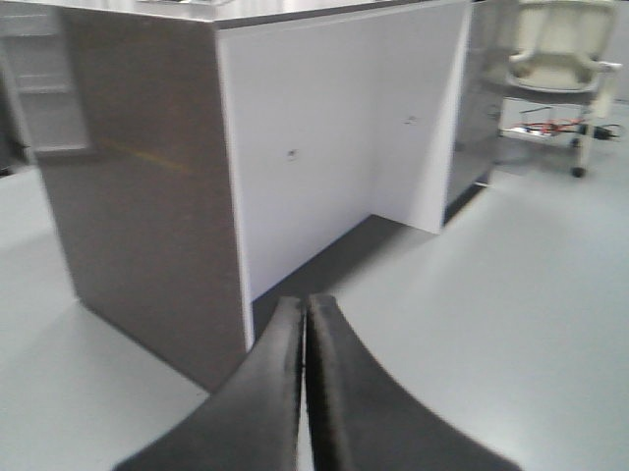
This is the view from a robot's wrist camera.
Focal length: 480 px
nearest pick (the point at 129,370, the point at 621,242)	the point at 129,370
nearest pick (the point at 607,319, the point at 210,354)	the point at 210,354
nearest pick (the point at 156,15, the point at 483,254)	the point at 156,15
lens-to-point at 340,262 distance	1.79 metres
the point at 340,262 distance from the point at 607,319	0.86 metres
